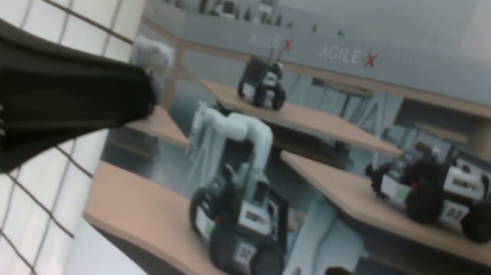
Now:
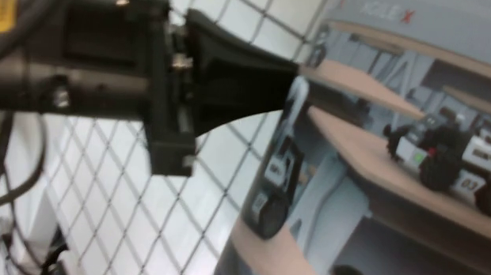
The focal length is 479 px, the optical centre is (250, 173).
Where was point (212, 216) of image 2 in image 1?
[41, 242]
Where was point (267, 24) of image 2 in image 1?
[73, 22]
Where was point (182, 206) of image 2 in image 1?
[7, 238]
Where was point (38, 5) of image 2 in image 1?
moved
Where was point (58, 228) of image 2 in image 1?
out of view
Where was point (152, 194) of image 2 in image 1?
out of view
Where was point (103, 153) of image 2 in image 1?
out of view
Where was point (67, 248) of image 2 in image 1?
out of view
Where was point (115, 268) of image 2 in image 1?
out of view
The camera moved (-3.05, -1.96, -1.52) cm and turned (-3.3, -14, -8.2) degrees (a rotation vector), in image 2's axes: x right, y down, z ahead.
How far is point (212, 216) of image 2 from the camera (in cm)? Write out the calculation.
In image 1: (41, 242)
Lens distortion: small
With the camera's turn undone = (41, 242) rotated by (3.3, 14, 8.2) degrees = (165, 190)
Parallax in x = 165 - 212 = -47 px
Pixels from centre = 165 - 250 = -85 px
Depth = (focal length * move right - pixels from centre * move ahead) / parallax = (479 * (-3.05) - (-85) * (-1.52)) / (-47) = (-1460.95 - 129.2) / (-47) = -1590.15 / (-47) = 33.8 cm
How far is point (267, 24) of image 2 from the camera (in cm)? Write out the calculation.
In image 1: (73, 22)
Lens distortion: small
With the camera's turn undone = (73, 22) rotated by (3.3, 14, 8.2) degrees = (219, -15)
Parallax in x = 219 - 267 = -48 px
Pixels from centre = 219 - 250 = -31 px
Depth = (focal length * move right - pixels from centre * move ahead) / parallax = (479 * (-3.05) - (-31) * (-1.52)) / (-48) = (-1460.95 - 47.12) / (-48) = -1508.07 / (-48) = 31.4 cm
